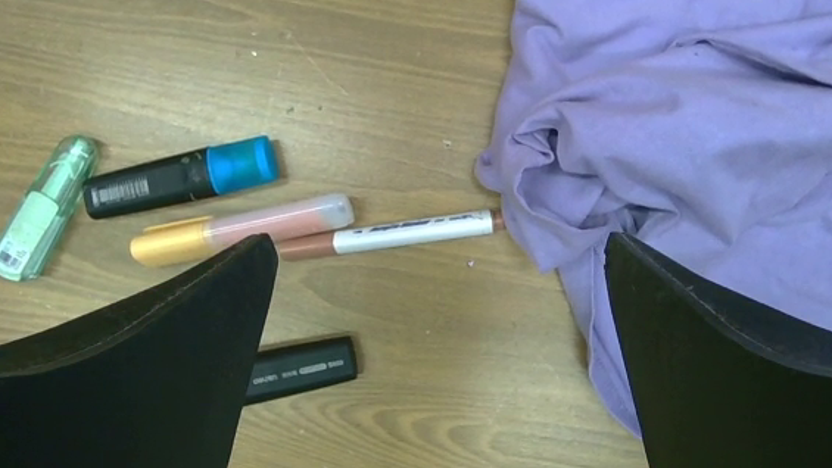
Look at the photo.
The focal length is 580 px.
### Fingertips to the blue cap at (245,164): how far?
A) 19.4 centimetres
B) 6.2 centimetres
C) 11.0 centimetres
A)

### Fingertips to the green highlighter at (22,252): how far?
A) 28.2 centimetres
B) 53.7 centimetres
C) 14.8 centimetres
A)

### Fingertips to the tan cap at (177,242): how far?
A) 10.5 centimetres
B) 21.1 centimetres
B)

